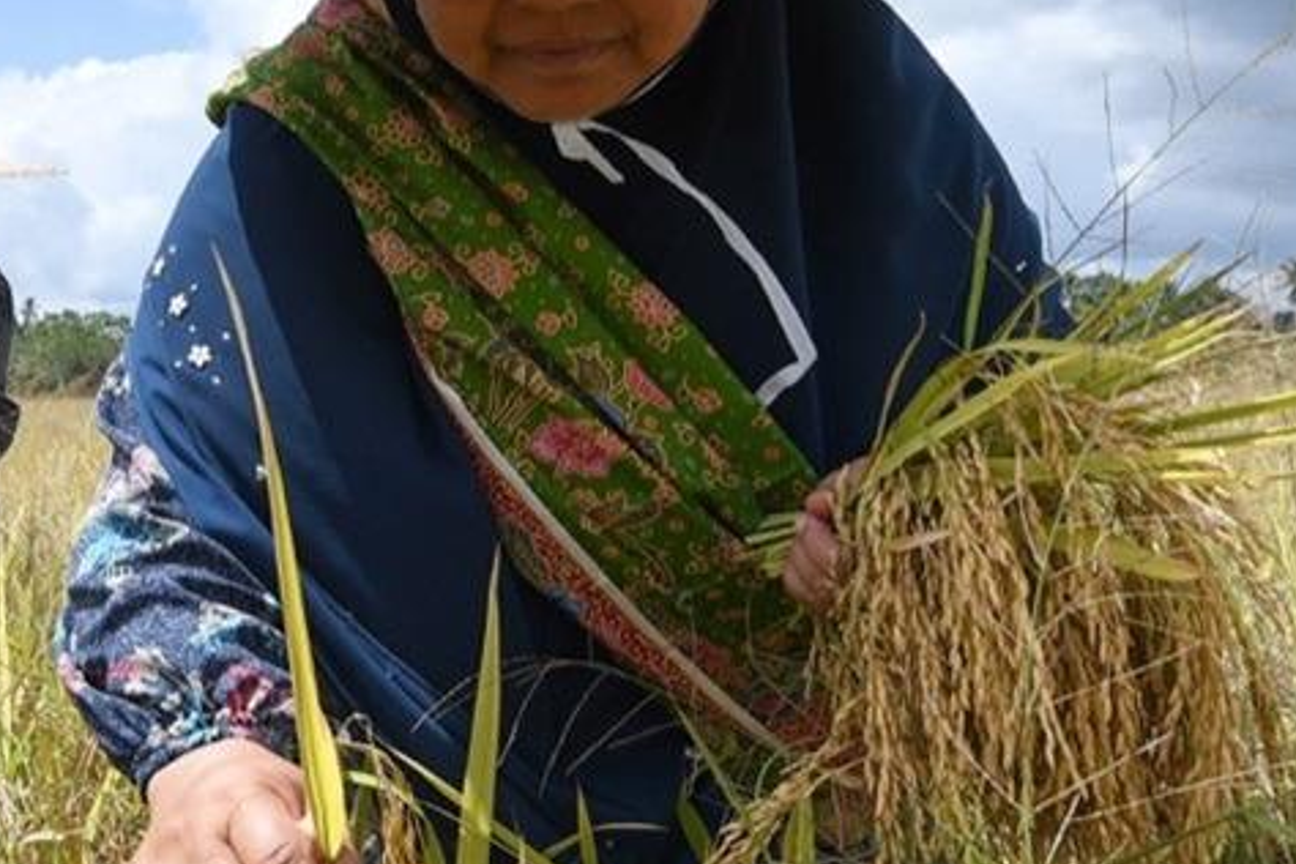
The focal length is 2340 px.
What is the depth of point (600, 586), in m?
1.12
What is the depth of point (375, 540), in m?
1.12
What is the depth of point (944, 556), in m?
0.98
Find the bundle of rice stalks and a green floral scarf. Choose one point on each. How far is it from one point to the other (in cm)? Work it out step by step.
Bundle of rice stalks: at (1067, 594), depth ~ 97.6 cm
Green floral scarf: at (564, 375), depth ~ 113.3 cm
Difference across the image ~ 21.1 cm
Depth difference = 113.3 - 97.6 = 15.7 cm
Straight-line distance = sqrt(difference across the image**2 + depth difference**2) = sqrt(21.1**2 + 15.7**2) = 26.3 cm
